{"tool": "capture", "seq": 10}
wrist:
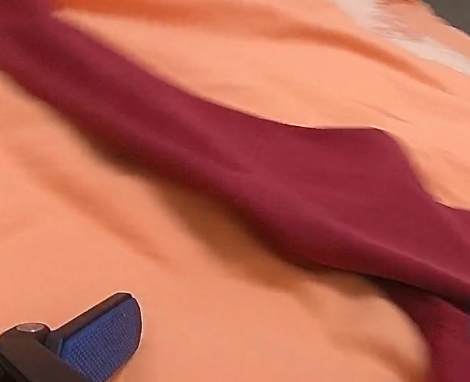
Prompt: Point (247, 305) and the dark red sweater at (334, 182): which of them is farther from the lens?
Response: dark red sweater at (334, 182)

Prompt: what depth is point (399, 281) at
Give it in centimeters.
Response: 24.0

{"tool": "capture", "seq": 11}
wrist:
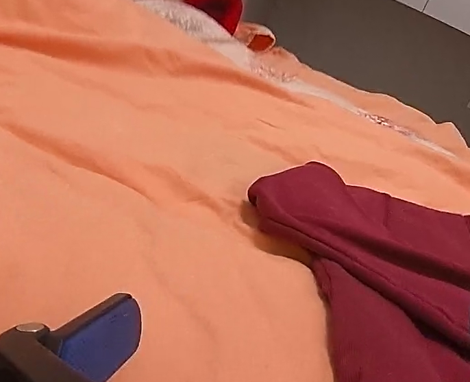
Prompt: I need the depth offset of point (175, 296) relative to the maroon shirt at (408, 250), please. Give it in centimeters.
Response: -11.1

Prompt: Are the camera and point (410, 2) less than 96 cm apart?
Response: Nope.

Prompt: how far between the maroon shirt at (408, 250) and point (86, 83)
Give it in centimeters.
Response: 29.3

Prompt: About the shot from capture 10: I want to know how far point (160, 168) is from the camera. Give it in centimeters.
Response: 24.2

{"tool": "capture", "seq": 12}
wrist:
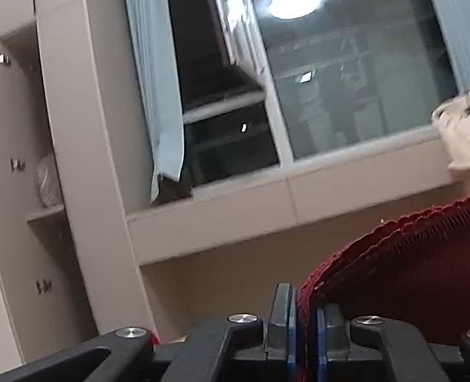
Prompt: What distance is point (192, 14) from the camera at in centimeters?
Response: 276.6

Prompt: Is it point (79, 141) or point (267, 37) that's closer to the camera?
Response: point (79, 141)

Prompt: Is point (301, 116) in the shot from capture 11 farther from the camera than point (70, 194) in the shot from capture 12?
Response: Nope.

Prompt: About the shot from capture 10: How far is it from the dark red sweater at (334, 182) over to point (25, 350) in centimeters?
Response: 21.1

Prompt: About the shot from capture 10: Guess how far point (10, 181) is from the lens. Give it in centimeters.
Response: 20.7

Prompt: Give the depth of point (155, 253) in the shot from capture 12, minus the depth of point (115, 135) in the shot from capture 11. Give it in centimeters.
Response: 175.0

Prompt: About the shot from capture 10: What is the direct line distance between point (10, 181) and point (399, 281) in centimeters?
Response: 18.7

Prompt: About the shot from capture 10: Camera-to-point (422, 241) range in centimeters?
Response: 25.5

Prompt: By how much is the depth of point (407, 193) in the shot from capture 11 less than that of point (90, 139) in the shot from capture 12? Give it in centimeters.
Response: 164.9

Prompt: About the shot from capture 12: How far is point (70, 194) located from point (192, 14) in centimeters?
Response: 125.6

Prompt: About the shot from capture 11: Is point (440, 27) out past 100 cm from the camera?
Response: Yep.

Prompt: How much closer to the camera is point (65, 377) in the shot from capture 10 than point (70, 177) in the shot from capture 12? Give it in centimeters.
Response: 209.4

